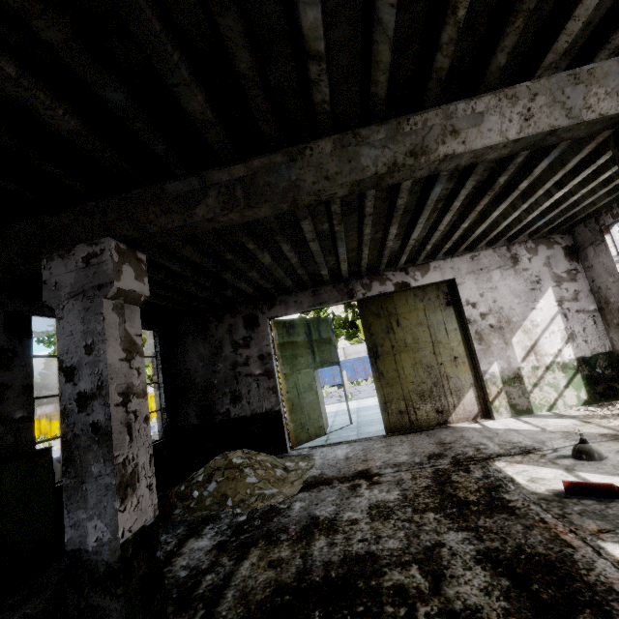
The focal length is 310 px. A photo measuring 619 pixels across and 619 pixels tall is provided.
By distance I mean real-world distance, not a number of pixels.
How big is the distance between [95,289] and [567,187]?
7520mm

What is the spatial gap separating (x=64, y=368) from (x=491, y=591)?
4.51 m

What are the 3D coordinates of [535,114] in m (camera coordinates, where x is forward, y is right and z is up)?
(2.84, 2.07, 1.79)

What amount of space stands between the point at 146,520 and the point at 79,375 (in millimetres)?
1587

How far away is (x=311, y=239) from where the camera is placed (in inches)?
225

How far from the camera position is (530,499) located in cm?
409

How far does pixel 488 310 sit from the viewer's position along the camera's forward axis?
844 cm

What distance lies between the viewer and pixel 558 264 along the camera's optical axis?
8.36 metres

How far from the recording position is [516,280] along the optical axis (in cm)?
845

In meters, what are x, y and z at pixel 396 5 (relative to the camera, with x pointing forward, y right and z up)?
(2.10, 0.59, 2.07)

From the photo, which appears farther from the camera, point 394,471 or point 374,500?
point 394,471

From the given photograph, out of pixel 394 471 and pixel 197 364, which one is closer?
pixel 394 471

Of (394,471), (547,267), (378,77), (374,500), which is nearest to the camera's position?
(378,77)

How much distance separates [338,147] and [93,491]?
3.96m

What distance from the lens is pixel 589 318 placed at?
8.05 meters

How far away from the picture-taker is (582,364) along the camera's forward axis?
26.0 feet

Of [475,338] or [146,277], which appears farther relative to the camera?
[475,338]

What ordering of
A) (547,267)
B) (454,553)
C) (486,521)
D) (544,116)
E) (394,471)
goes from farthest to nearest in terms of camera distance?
(547,267), (394,471), (486,521), (454,553), (544,116)

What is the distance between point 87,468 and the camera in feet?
9.46

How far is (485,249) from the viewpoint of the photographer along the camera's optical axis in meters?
8.66

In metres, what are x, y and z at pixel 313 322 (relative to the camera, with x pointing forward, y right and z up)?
(10.82, 0.15, -0.46)

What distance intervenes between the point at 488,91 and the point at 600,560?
4558 millimetres

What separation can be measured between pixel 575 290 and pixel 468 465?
597 cm
